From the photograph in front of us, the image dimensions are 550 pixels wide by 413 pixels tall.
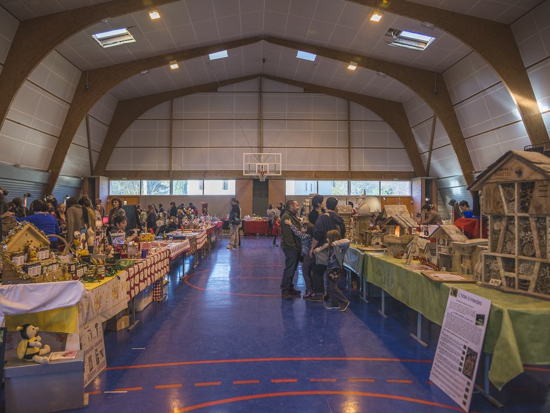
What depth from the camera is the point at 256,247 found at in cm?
1083

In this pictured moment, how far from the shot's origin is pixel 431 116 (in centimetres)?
1393

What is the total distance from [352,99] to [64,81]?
1227cm

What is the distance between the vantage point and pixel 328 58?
12464 mm

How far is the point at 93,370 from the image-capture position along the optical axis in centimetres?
258

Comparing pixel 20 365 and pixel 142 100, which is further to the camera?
pixel 142 100

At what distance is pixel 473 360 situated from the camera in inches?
83.3

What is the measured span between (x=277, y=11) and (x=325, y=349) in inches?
411

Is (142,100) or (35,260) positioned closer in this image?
(35,260)

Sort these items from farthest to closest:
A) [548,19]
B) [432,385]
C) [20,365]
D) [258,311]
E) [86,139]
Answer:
1. [86,139]
2. [548,19]
3. [258,311]
4. [432,385]
5. [20,365]

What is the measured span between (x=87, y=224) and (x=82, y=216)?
0.16 metres

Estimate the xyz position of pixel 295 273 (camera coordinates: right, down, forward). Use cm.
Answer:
(43, 142, 683)

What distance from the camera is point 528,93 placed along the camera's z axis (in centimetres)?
903

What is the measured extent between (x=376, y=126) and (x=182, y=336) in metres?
15.3

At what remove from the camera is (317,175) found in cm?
1622

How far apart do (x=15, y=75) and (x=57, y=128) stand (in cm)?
351

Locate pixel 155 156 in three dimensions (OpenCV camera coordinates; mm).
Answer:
(-5974, -2476, 15961)

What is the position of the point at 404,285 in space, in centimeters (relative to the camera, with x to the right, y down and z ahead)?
(134, 82, 338)

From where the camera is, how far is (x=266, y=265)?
7.62 m

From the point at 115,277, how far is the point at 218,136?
13.7 metres

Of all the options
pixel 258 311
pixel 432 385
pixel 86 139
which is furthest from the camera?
pixel 86 139

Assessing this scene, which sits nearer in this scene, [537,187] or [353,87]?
[537,187]

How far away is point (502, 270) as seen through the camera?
96.3 inches
